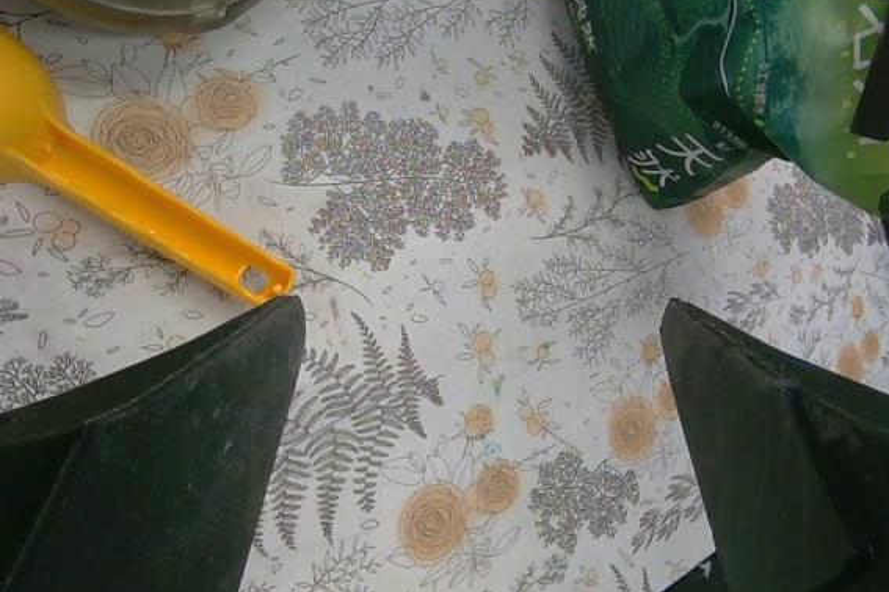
Would a rightward sideways sweep of the gripper, in the camera's view, be the direction that could clip the handle? No
If you counted objects on each side of the photo's vertical midline, which side's count, left or right, would include the handle? Left
